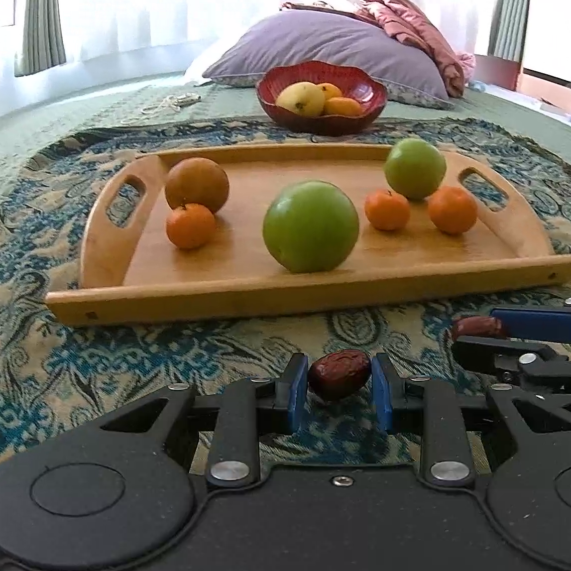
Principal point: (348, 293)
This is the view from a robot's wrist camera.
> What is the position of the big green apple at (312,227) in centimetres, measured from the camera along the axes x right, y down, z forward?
-1.7, -2.4, 20.7
